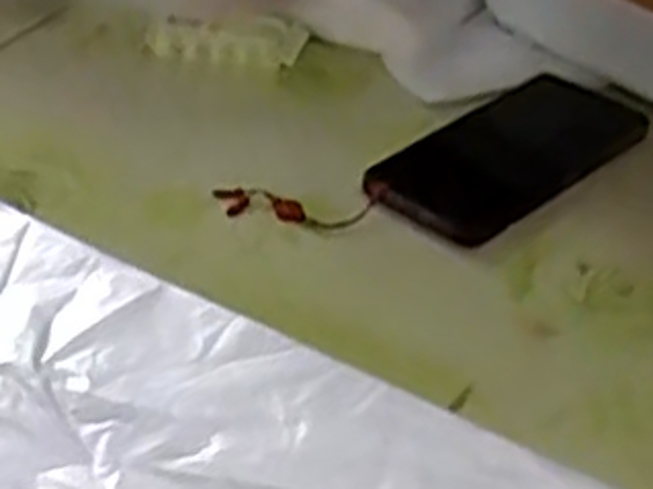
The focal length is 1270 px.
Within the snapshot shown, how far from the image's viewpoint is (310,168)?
67.2 centimetres

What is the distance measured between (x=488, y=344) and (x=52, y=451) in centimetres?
19.9

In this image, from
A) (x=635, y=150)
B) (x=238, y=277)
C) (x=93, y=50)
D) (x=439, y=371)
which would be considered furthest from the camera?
(x=93, y=50)

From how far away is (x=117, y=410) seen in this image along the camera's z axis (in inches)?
20.57

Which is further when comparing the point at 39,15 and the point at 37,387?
the point at 39,15

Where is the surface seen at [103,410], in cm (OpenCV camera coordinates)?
(-9.3, 6.9, 52.1)

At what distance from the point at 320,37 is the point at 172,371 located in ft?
1.077

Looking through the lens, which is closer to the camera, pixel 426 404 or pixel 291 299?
pixel 426 404

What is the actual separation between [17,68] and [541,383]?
15.74 inches

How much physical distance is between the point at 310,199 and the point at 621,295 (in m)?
0.163

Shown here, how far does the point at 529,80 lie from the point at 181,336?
0.990 ft

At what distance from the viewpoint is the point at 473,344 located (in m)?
0.571

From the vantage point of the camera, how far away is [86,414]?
1.702 ft

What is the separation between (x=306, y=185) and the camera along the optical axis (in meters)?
0.665

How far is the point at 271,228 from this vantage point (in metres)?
0.648

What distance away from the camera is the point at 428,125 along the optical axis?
2.306 ft

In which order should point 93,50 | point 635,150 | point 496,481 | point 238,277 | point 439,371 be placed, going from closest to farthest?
point 496,481, point 439,371, point 238,277, point 635,150, point 93,50

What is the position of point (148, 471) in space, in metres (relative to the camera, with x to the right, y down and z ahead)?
(-0.071, 0.090, 0.497)

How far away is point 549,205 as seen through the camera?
0.665 m

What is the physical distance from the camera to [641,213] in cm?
65.6

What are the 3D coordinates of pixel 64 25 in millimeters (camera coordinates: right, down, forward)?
(-168, -140, 819)

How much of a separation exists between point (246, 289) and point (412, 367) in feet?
0.328

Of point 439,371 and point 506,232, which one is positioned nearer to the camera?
point 439,371
